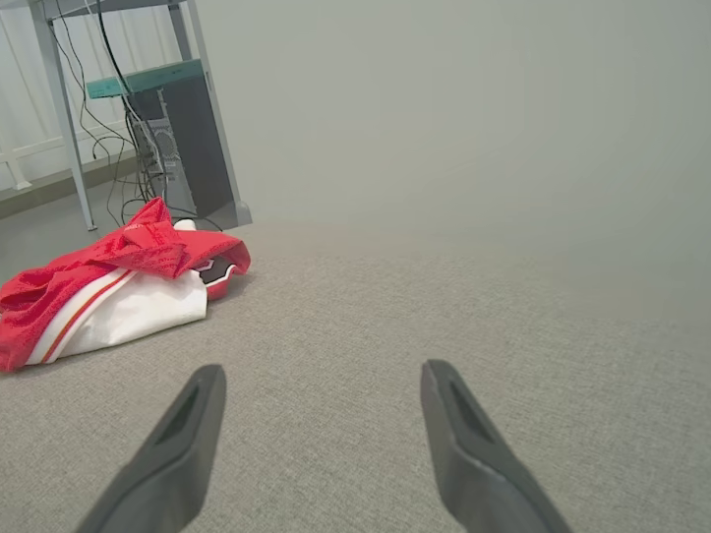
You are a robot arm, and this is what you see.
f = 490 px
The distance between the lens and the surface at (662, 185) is 58.0 centimeters.
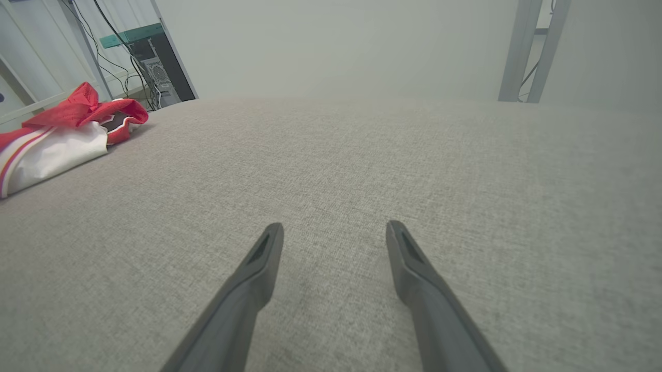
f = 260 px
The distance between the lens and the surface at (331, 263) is 10.7 centimeters.
